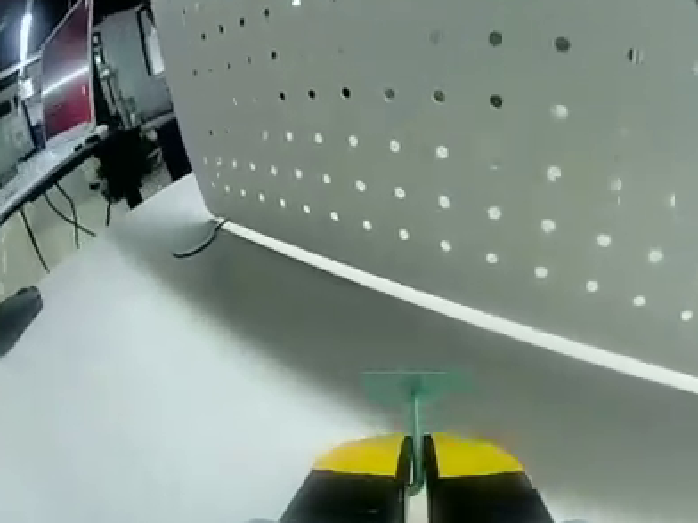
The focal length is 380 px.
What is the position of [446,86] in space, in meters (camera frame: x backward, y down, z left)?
(-0.140, -0.073, -0.038)

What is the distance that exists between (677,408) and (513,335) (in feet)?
0.345

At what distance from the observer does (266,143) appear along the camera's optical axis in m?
0.240

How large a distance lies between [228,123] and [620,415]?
308 mm

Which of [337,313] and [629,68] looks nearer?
[629,68]

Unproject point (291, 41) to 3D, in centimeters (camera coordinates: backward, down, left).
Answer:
(-17.7, -11.7, 3.6)

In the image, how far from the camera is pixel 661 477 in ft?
0.341

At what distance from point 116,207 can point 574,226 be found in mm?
3535

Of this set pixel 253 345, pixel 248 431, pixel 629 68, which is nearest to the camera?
pixel 629 68

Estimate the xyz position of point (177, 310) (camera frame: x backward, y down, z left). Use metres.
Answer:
(-0.274, 0.038, 0.137)

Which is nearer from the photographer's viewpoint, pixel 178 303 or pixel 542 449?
pixel 542 449

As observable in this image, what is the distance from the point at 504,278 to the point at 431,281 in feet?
0.157

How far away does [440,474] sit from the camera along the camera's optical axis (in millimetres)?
81

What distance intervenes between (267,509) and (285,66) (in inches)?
8.91

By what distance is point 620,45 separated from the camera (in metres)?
0.085

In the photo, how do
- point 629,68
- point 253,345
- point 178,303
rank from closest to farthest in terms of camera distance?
point 629,68
point 253,345
point 178,303

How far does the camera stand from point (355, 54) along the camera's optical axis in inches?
6.21

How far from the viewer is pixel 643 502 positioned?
9.9cm

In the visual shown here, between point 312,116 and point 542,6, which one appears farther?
point 312,116

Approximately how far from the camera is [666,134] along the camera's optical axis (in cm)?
9.0

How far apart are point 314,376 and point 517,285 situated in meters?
0.120

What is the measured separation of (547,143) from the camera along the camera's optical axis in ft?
0.412

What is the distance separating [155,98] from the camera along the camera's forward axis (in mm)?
3376
